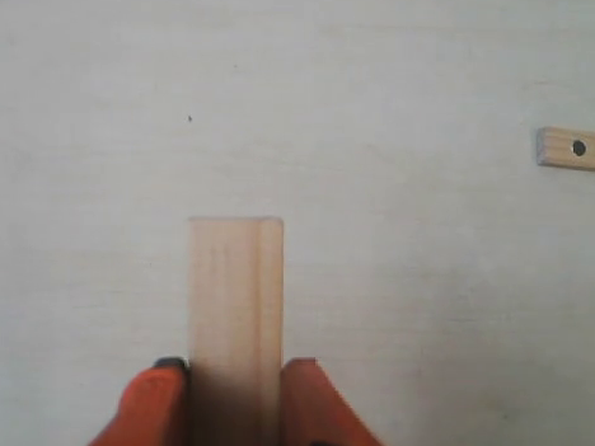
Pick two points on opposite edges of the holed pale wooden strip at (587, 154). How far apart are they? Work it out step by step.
Physical size ~ 2.0 cm
Opposite edges: (585, 171), (590, 132)
Size in pixels = sqrt((590 - 585)**2 + (171 - 132)**2) = 39 px
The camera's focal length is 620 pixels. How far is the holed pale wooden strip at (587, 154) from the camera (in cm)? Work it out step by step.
Depth = focal length * physical size / size in pixels = 620 * 2.0 / 39 = 31.8 cm
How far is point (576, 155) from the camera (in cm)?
31.4
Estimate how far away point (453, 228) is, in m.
0.300
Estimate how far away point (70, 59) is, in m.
0.274
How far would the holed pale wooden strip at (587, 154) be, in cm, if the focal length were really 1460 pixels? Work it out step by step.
Depth = focal length * physical size / size in pixels = 1460 * 2.0 / 39 = 74.9 cm
